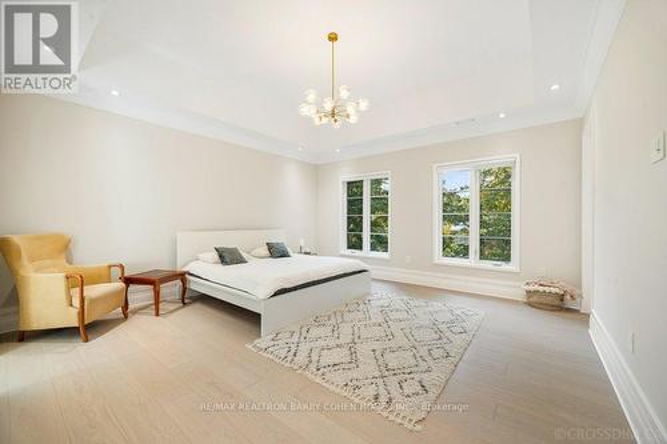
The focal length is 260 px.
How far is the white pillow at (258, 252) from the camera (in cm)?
459.0
